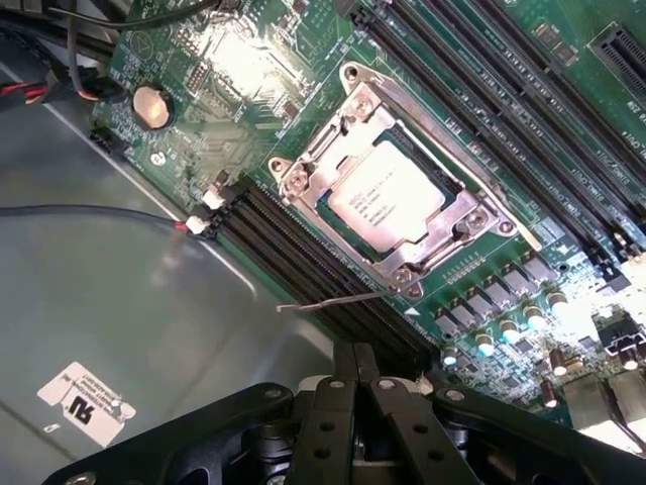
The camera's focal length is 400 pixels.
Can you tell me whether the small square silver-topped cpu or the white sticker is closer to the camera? the white sticker
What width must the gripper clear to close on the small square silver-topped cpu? about 0.05 m
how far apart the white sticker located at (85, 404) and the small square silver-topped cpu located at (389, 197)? about 0.15 m
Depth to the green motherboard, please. about 0.18 m
